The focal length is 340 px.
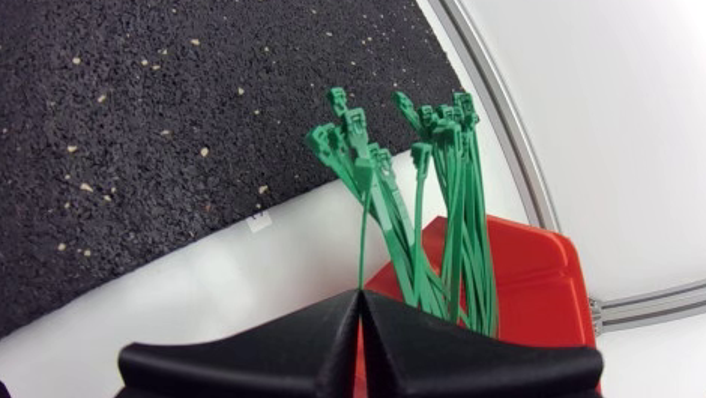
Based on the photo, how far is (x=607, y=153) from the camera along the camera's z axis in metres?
0.397

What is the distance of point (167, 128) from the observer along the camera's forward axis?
0.151 metres

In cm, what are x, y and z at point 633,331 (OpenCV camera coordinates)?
(43.9, 20.6, 37.2)

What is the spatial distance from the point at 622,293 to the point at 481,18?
50.6cm

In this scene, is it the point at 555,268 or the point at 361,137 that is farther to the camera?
the point at 555,268

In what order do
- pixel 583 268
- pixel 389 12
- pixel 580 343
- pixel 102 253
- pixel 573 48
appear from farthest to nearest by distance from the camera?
pixel 583 268 → pixel 573 48 → pixel 389 12 → pixel 580 343 → pixel 102 253

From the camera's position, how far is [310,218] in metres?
0.208

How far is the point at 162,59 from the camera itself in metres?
0.156

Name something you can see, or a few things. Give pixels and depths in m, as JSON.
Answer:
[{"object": "red box", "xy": [537, 277], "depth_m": 0.192}]

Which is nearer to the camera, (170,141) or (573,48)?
(170,141)

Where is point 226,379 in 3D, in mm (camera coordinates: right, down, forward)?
(-16, 23, 37)

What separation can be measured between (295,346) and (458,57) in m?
0.493

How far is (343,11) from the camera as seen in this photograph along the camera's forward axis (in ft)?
0.899

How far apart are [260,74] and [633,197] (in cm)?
51.5

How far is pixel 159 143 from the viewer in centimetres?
14.7

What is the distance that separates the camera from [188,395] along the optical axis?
3.7 centimetres

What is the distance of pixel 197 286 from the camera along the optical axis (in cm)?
15.2

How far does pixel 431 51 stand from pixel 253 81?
250 mm
